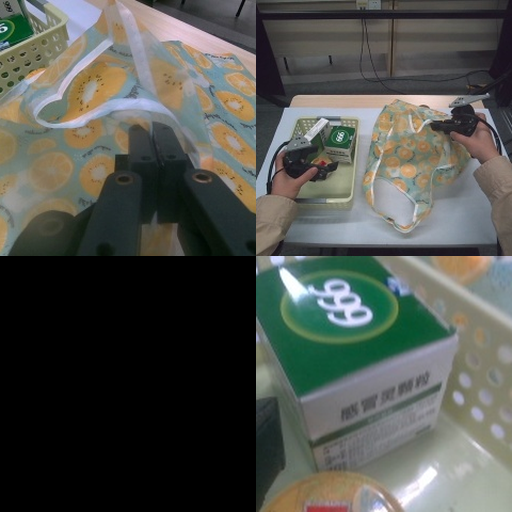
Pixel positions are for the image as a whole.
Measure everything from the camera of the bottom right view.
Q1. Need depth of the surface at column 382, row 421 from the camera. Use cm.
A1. ~15.9 cm.

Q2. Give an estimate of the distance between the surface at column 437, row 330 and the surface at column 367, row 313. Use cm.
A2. ~3.3 cm.

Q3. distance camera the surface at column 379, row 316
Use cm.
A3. ~14.9 cm.

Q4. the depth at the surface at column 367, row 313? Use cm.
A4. ~14.9 cm.

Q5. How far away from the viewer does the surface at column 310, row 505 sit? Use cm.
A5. ~14.4 cm.

